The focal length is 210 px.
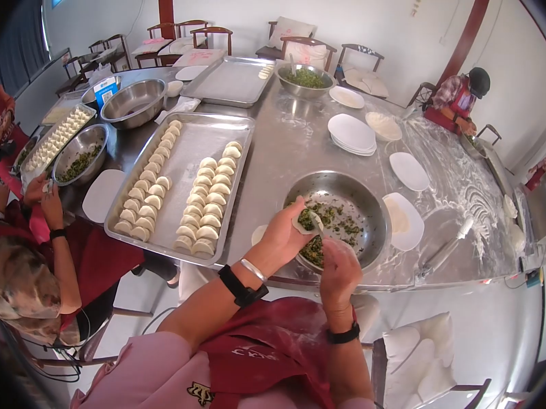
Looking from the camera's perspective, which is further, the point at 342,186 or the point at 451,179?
the point at 451,179

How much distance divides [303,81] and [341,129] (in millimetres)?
384

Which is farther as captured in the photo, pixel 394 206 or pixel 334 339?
pixel 394 206

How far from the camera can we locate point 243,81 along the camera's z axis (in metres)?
0.890

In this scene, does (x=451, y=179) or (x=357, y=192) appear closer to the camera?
(x=357, y=192)

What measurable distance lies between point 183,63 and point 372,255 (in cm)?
176.0

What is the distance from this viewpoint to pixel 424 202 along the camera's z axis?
636 millimetres

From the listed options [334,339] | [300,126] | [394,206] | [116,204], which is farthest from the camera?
[300,126]

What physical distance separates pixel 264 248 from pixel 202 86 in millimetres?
851

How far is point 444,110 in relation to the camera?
103.6 centimetres

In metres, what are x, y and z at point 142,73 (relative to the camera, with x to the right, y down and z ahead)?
(-0.803, -0.783, 0.902)

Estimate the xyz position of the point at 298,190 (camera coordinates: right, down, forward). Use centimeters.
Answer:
(6.6, -3.5, 53.6)

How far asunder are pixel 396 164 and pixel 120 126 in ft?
3.693

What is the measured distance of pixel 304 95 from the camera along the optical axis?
857mm

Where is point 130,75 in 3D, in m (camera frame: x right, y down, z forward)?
(-0.850, -0.743, 0.839)

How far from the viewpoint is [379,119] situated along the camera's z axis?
0.787m

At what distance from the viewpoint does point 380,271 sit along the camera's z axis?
1.613 ft

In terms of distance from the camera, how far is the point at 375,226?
50.6cm

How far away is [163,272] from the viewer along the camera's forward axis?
886 mm

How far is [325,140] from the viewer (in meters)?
0.722

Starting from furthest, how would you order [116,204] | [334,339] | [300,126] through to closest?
[300,126], [116,204], [334,339]

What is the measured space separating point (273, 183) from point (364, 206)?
265 millimetres

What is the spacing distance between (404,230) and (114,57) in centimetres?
344.7
